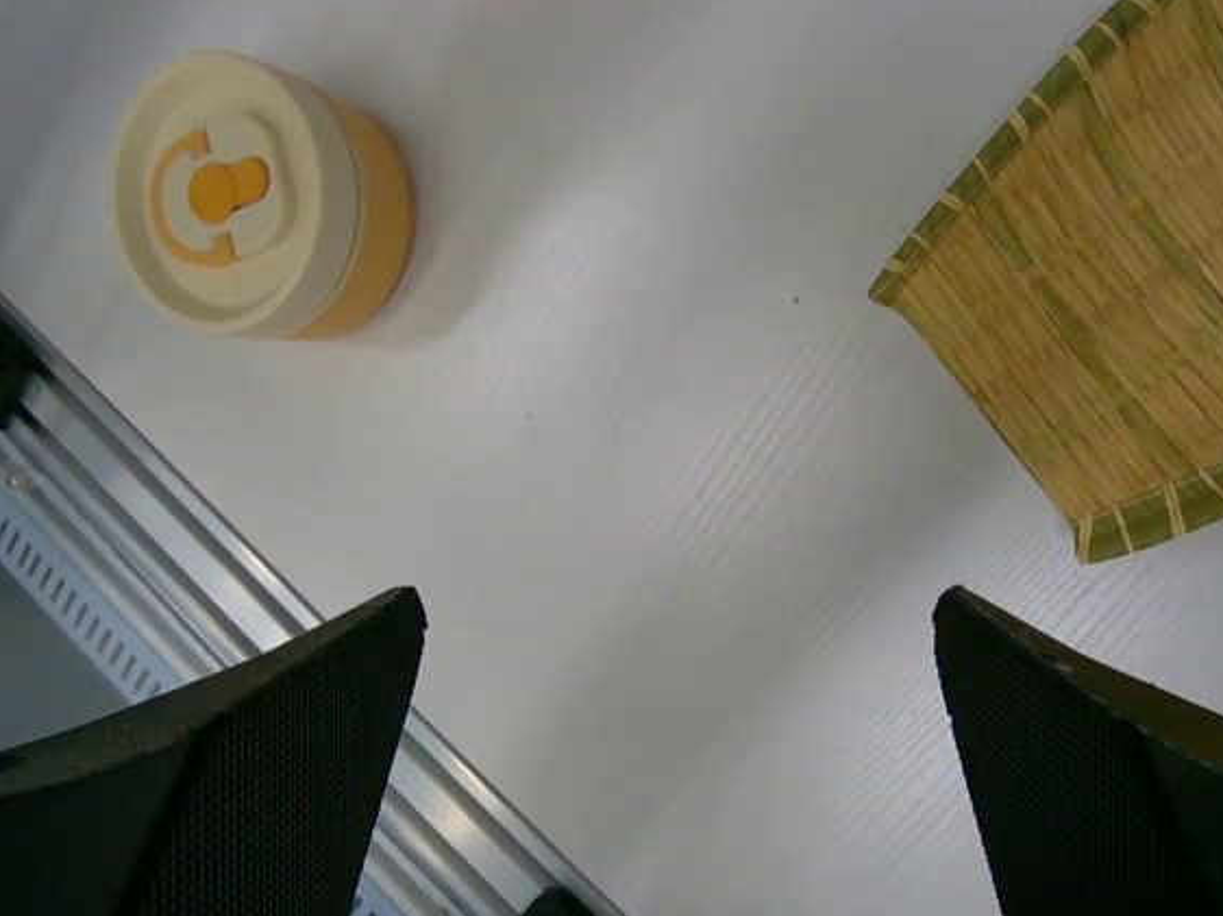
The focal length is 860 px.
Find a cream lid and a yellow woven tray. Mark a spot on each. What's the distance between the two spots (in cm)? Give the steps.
Cream lid: at (238, 196), depth ≈ 34.9 cm
Yellow woven tray: at (1152, 275), depth ≈ 29.6 cm
Gap across the image ≈ 35.1 cm
Depth gap = 34.9 − 29.6 = 5.3 cm
Distance = √(gap across the image² + depth gap²) = √(35.1² + 5.3²) = 35.5 cm
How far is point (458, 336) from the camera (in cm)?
39.7
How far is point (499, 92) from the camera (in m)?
0.379
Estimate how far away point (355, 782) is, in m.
0.119
